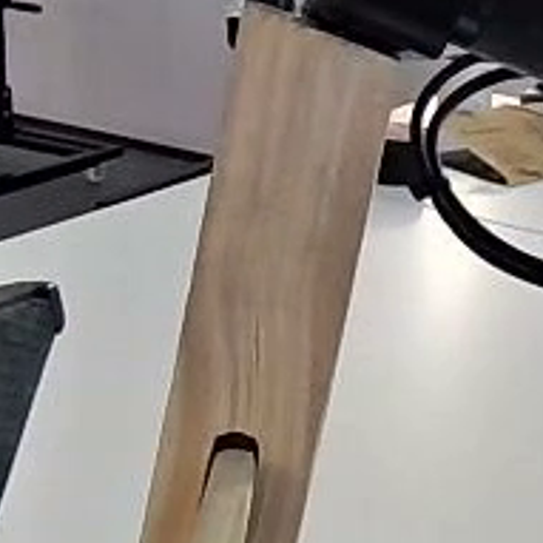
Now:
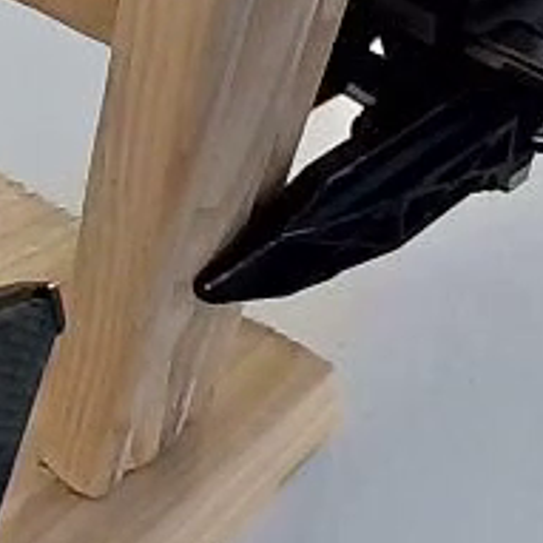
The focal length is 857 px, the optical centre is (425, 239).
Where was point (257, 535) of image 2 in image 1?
out of view
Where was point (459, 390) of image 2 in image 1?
out of view
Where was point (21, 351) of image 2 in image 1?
on the gripper
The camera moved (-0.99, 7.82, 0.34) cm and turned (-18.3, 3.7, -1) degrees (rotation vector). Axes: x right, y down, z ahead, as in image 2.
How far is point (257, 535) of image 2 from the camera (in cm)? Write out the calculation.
Match in image 1: out of view, so can't triangulate
Depth ≈ 21.3 cm
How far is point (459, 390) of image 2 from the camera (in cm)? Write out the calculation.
Match in image 1: out of view, so can't triangulate
Depth ≈ 25.9 cm
